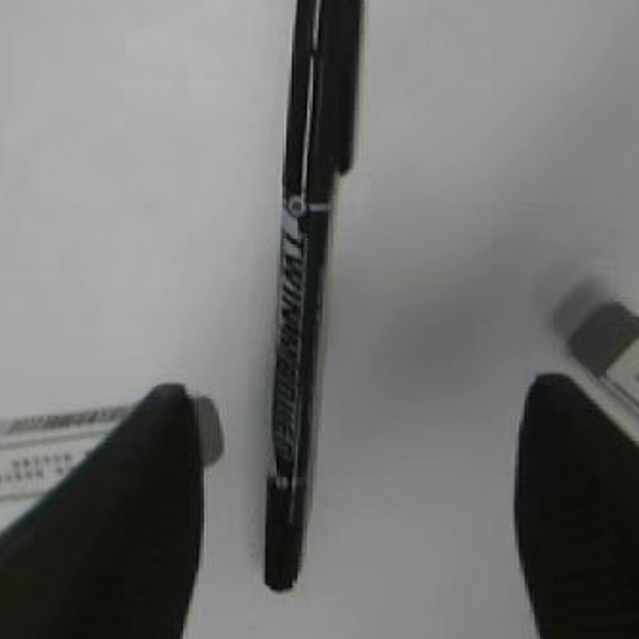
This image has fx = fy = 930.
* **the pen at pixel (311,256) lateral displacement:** 1 centimetre to the left
